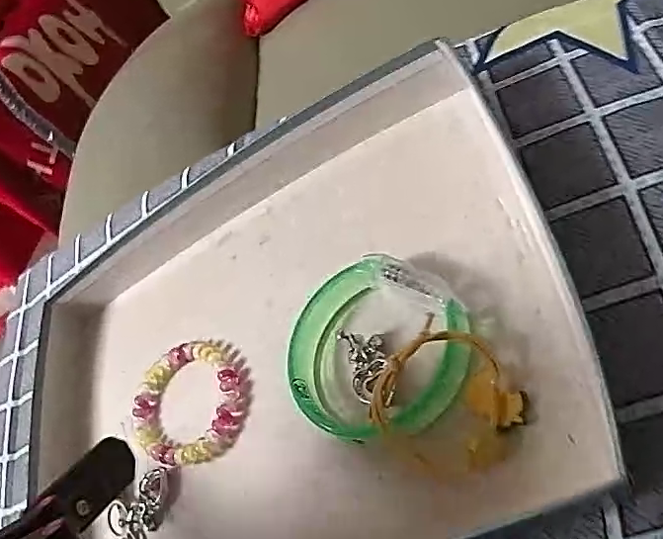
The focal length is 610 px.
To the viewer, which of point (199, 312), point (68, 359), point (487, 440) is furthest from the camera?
point (68, 359)

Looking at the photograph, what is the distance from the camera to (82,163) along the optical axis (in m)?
0.647

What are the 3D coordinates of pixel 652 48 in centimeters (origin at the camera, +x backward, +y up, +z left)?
(-24.1, 11.0, -14.2)

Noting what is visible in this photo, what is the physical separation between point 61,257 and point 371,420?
34.0cm

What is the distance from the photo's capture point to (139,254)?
35.2 cm

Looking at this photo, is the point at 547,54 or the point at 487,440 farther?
the point at 547,54

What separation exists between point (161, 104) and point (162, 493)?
18.47 inches

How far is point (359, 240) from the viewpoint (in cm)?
27.7

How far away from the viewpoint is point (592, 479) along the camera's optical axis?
0.173m

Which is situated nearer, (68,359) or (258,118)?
(68,359)

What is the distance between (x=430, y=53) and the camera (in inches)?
10.60

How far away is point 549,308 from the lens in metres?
0.210

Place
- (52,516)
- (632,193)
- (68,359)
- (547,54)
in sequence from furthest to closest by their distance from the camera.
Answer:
(68,359) > (547,54) > (632,193) > (52,516)

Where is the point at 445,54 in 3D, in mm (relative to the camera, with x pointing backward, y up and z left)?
(-265, 100, -49)

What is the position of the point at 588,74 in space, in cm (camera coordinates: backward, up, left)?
(-25.5, 9.5, -11.4)

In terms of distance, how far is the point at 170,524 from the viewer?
26.3 cm

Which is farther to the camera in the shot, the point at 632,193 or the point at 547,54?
the point at 547,54

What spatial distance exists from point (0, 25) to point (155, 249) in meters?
0.918

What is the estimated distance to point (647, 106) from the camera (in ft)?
0.752

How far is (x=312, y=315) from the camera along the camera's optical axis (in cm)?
25.2

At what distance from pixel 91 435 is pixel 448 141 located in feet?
0.832

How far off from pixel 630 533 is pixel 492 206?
14.0 centimetres

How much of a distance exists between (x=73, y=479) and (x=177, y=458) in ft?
0.293
